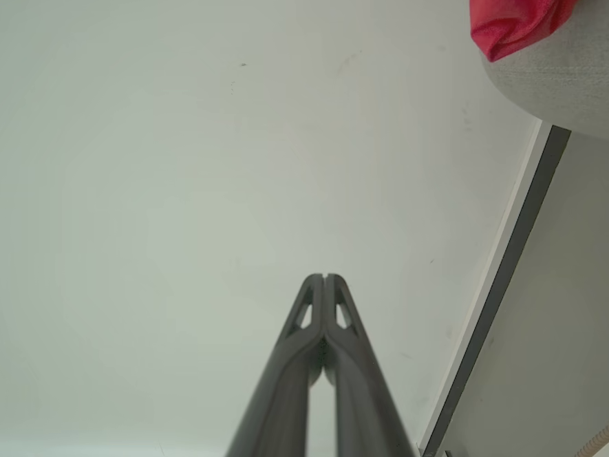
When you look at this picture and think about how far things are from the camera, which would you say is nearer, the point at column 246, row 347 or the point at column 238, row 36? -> The point at column 238, row 36
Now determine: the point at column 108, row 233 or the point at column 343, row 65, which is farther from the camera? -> The point at column 108, row 233
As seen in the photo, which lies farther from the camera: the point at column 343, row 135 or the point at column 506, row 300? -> The point at column 506, row 300
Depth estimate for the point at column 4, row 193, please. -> Roughly 59.3 cm
